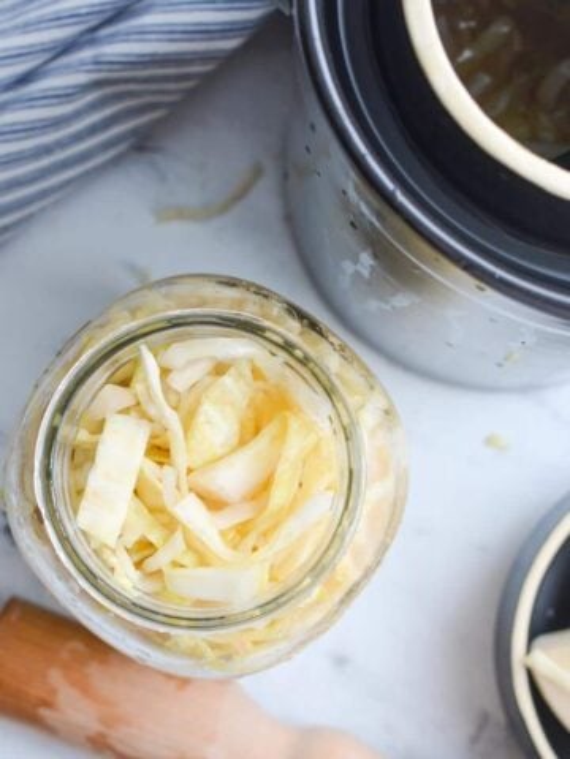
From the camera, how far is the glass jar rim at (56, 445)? roughly 49.6 cm
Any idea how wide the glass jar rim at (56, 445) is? roughly 7.5 cm
